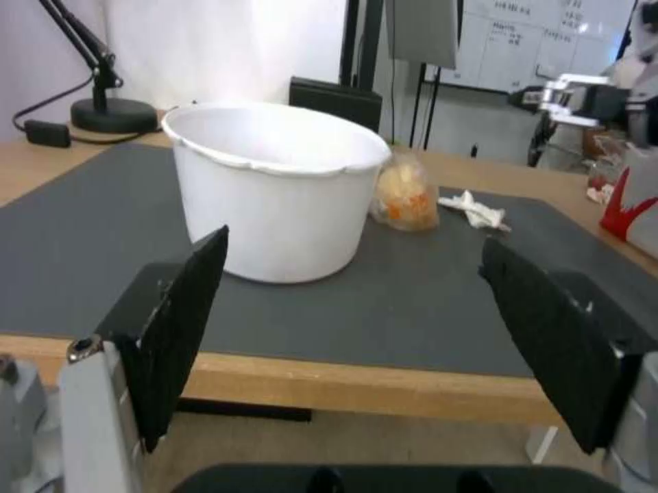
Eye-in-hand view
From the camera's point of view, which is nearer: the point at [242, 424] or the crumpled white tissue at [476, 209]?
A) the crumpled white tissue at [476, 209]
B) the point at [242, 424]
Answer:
A) the crumpled white tissue at [476, 209]
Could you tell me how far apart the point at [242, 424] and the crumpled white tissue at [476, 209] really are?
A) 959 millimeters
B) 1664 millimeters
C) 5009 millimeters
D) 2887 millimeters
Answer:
A) 959 millimeters
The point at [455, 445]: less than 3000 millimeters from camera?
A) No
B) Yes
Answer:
B) Yes
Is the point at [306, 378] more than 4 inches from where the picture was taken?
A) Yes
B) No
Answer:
A) Yes
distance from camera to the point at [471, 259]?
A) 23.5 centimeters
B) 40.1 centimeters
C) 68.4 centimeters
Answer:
B) 40.1 centimeters
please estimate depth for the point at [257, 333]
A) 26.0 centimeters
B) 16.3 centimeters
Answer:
A) 26.0 centimeters
